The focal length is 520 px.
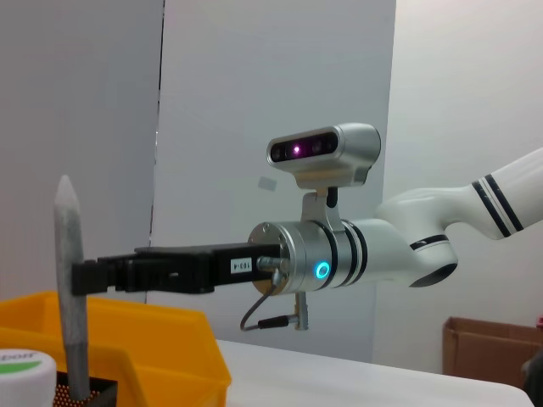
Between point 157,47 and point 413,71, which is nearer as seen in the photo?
point 157,47

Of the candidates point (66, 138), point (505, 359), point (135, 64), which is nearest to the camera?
point (66, 138)

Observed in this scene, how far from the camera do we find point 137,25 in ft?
2.762

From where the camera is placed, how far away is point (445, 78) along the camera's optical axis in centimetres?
241.4

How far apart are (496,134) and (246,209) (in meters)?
1.888

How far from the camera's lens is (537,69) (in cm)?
237.2

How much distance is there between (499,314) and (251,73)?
218.5cm

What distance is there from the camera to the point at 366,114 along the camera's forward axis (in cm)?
89.0

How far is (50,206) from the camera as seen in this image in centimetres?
65.4

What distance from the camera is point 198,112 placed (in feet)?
2.990

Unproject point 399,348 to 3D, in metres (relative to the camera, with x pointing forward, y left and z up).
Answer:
(2.616, -0.669, -0.714)

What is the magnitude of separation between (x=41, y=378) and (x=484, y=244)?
8.748ft

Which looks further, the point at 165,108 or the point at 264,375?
the point at 165,108

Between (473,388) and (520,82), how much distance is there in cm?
207.0

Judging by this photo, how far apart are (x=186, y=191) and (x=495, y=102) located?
195.4cm

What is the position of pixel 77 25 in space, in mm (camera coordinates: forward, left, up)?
(691, 249, 241)

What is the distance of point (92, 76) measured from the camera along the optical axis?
0.729 meters

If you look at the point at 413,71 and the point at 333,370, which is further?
the point at 413,71

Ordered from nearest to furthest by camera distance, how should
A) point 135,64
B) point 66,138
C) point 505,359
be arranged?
1. point 66,138
2. point 135,64
3. point 505,359

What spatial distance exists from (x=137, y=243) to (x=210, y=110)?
0.263 meters

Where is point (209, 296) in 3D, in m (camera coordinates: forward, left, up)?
(0.905, 0.099, -0.158)

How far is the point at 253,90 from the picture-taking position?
901 mm

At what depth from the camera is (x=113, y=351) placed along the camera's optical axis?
1.237 feet
